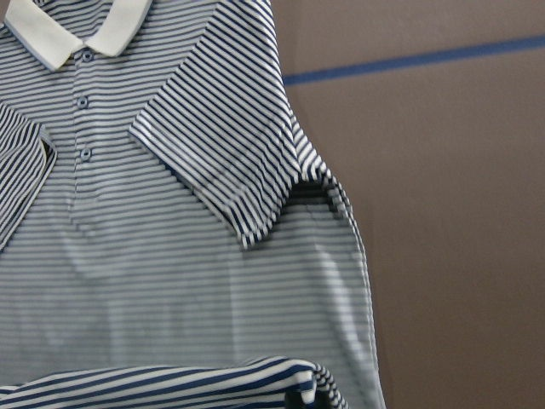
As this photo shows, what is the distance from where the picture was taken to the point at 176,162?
33.5 centimetres

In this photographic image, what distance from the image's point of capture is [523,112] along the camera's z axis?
29.3 cm

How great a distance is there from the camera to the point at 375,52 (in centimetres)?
32.7

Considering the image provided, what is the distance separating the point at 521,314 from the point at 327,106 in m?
0.21

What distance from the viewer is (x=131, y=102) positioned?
36.5 centimetres

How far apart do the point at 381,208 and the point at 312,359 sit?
125 mm

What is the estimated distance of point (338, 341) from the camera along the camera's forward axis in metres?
0.29

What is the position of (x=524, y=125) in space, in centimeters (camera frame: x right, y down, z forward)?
(18.6, -5.8, 29.1)

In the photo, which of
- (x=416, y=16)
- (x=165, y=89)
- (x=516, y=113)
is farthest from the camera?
(x=165, y=89)

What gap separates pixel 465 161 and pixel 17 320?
40.1 centimetres

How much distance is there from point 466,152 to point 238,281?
0.20 m

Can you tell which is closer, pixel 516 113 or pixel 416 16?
pixel 516 113

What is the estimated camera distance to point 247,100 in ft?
1.09

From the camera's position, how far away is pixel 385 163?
0.31m

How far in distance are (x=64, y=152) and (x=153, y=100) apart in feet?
0.33

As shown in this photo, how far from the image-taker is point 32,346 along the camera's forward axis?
0.34 metres

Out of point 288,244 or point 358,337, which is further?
point 288,244

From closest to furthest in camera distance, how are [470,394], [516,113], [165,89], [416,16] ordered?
[470,394]
[516,113]
[416,16]
[165,89]

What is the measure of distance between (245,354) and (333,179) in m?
0.15

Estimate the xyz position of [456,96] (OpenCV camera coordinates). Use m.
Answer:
(0.142, -0.083, 0.306)

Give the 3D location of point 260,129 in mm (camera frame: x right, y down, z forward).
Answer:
(-11, -61, 324)

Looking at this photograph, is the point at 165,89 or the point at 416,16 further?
the point at 165,89

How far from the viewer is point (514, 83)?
29.8 centimetres
